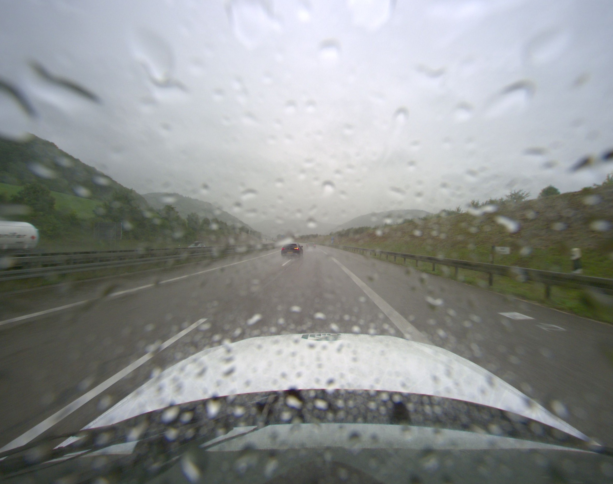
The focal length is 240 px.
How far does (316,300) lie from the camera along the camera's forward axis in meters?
6.28

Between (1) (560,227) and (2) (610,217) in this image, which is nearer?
(2) (610,217)

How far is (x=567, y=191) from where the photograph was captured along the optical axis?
14837 mm

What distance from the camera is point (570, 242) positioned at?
9890mm

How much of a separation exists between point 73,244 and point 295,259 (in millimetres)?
33134

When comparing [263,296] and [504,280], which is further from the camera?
[504,280]

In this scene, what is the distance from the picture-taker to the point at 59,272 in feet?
33.0

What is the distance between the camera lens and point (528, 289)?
7.32 metres

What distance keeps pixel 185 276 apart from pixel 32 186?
41.2m

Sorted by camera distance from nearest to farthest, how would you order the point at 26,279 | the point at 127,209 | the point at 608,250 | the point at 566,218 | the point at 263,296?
the point at 263,296 < the point at 608,250 < the point at 26,279 < the point at 566,218 < the point at 127,209

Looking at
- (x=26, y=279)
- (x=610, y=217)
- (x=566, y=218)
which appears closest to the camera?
(x=26, y=279)

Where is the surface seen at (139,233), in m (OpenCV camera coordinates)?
(-33.27, -1.77, 50.46)

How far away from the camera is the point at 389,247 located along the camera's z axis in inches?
1235

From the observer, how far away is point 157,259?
15.9m

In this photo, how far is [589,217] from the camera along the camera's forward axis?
1085cm

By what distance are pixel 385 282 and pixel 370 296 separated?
7.62ft

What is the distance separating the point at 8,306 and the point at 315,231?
70.0m

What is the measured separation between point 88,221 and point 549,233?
5630 centimetres

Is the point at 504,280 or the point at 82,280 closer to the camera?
the point at 504,280

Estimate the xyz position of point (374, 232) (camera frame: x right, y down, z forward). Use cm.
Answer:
(1618, -210, 5614)

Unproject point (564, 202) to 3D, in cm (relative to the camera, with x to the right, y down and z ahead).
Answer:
(1545, -230, 1371)

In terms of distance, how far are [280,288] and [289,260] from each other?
13.9 metres

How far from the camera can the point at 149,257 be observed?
16.8 metres
